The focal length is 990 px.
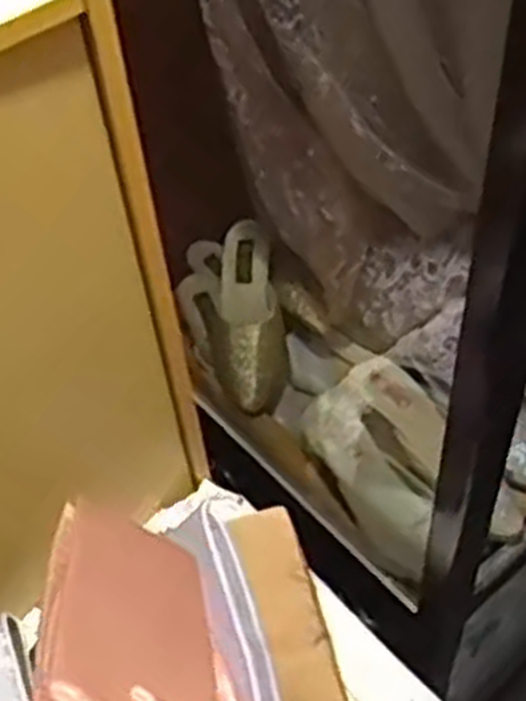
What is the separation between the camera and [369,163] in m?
0.921

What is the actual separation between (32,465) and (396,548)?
0.365m

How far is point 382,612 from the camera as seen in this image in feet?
3.116

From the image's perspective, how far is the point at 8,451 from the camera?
0.882 metres

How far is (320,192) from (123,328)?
241 mm

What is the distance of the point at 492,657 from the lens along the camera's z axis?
140.7cm

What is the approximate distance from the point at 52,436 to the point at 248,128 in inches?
13.30

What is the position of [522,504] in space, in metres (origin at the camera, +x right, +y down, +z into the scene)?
(0.278, 0.165, 1.037)

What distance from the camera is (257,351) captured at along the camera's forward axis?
3.469 ft

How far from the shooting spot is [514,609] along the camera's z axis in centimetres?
141.0

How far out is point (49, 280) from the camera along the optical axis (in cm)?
85.1

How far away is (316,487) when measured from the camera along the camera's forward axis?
1.036 meters

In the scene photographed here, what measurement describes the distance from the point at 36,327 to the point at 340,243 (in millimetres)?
320

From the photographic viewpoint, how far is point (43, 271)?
2.779ft

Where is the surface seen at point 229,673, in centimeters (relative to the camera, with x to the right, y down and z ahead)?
(-2.7, 26.9, 81.0)

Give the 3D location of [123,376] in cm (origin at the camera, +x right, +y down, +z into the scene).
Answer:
(-12.6, 2.5, 90.1)

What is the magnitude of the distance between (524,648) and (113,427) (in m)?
0.795
